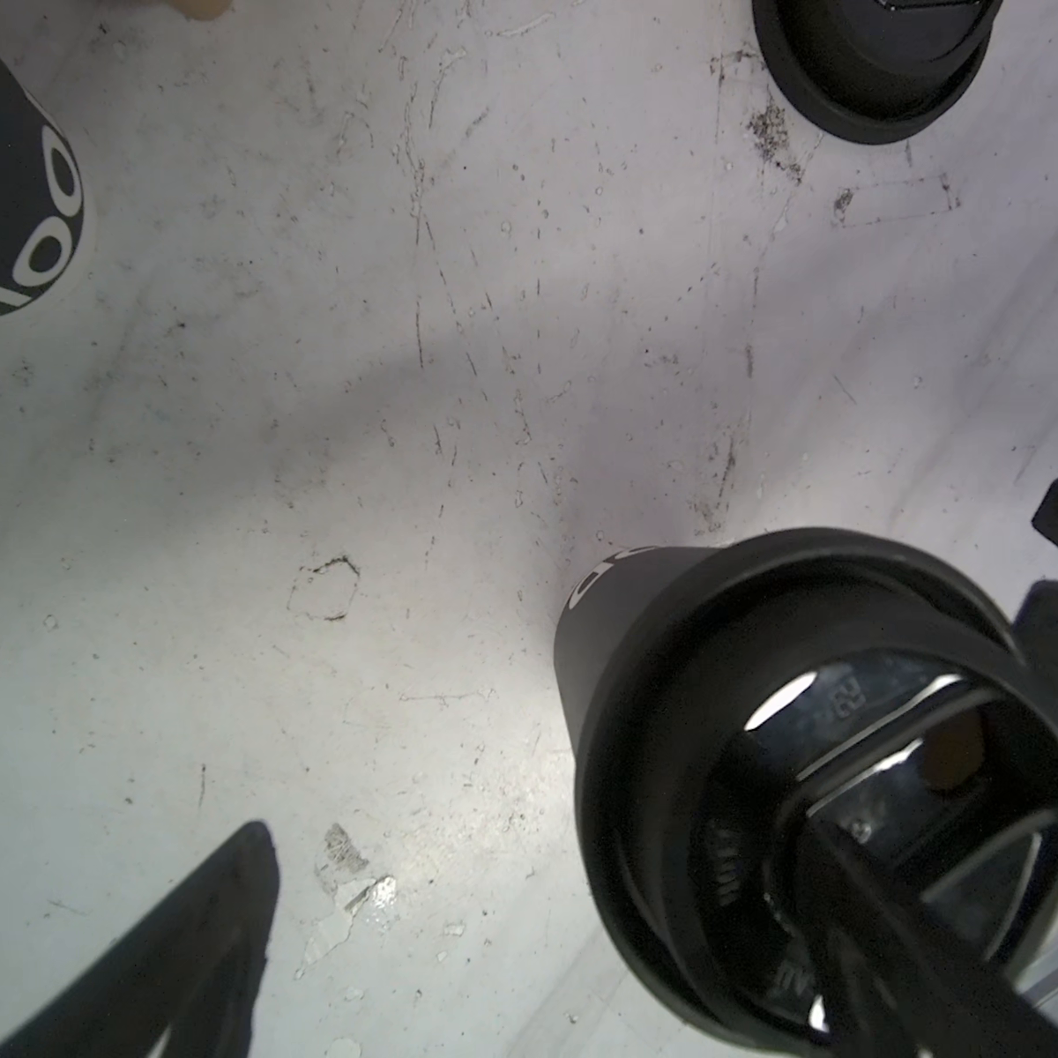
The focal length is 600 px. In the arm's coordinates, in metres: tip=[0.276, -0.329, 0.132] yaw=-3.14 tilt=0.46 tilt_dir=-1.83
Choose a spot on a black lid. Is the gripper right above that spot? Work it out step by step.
Black lid: pixel (793, 761)
Where the gripper would land: (494, 669)
Gap right in the picture ≈ 0.038 m
Gap up in the picture ≈ 0.017 m, ignoring height (the point only appears below the landing spot because of the viewpoint)
Picture right, in the arm's axes = (cos(yaw), sin(yaw)) = (cos(-3.14), sin(-3.14)) = (-1.000, -0.002)
Picture up, in the arm's axes = (-sin(yaw), cos(yaw)) = (0.002, -1.000)
Move = gap right * picture right + gap up * picture up = 0.038 * (-1.000, -0.002) + 0.017 * (0.002, -1.000) = (-0.038, -0.017) m
Goal = tip + move = (0.276, -0.329) + (-0.038, -0.017) = (0.238, -0.346) m
Distance to move = sqrt((-0.038)^2 + (-0.017)^2) = 0.042 m
Lined up (within 0.02 m)? 0.042 >= 0.02, so no
